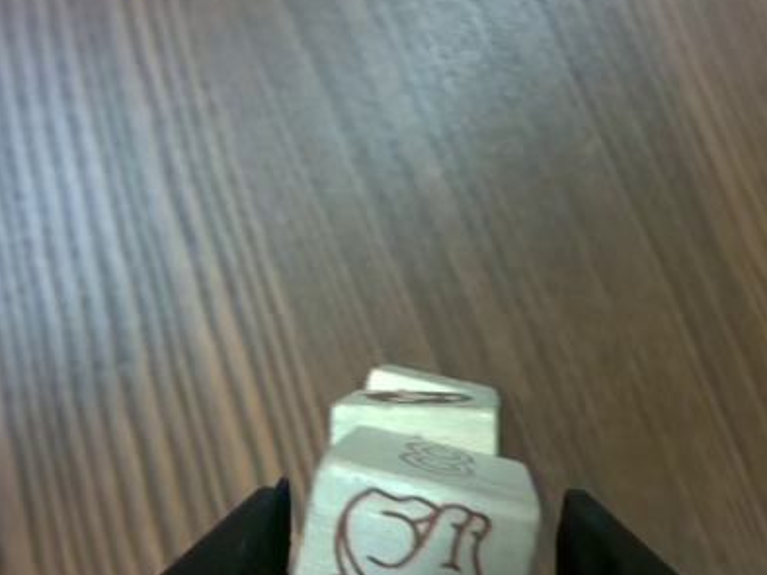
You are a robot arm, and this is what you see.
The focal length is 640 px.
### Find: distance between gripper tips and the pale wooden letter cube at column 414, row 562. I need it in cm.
It measures 1.3 cm.

